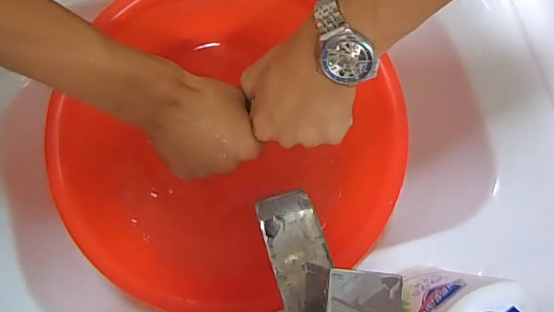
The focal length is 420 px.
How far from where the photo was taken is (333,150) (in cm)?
45.5

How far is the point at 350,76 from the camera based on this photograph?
32.8cm

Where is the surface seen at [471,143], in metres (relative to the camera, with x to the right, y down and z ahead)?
(0.219, -0.015, 0.509)

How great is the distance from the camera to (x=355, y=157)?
0.446m

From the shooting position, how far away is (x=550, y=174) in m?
0.509

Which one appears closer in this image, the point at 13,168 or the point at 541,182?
the point at 13,168

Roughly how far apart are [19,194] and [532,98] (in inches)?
22.94

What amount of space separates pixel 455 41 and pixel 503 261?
0.249m

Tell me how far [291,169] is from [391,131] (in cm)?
11.2

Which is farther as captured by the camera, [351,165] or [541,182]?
[541,182]

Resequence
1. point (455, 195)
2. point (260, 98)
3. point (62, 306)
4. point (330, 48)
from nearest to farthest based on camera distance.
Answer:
1. point (330, 48)
2. point (260, 98)
3. point (62, 306)
4. point (455, 195)

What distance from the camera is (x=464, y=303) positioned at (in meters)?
0.337

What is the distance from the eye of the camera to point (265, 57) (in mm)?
360

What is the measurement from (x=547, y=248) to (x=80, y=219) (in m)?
0.486

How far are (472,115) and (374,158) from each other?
153 mm

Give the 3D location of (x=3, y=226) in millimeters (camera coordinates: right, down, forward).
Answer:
(-291, 75, 425)

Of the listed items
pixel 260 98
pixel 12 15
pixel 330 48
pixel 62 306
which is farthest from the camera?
pixel 62 306

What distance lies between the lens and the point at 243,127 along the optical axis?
365mm

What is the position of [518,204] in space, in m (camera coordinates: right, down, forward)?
(0.267, 0.053, 0.510)

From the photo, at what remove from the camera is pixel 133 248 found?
0.417m

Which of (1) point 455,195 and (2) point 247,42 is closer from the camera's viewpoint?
(2) point 247,42

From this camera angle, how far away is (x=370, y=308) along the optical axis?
270 millimetres

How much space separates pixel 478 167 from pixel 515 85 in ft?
0.350
